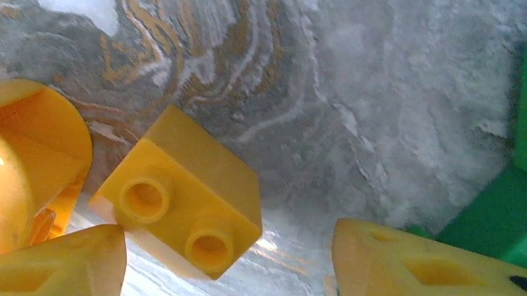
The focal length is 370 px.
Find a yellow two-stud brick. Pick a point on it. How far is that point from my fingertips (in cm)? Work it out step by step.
Where the fingertips would meet: at (229, 239), depth ≈ 9.3 cm
Yellow two-stud brick: at (178, 192), depth ≈ 7.7 cm
Ahead = object depth - fingertip depth = 7.7 - 9.3 = -1.6 cm
Right of the fingertips ≈ -1.1 cm
Down from the fingertips ≈ -1.6 cm
Distance = √(ahead² + right² + down²) = √((-1.6)² + (-1.1)² + (-1.6)²) = 2.5 cm
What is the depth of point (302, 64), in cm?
9.6
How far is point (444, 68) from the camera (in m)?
0.09
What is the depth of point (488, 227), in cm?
9.3
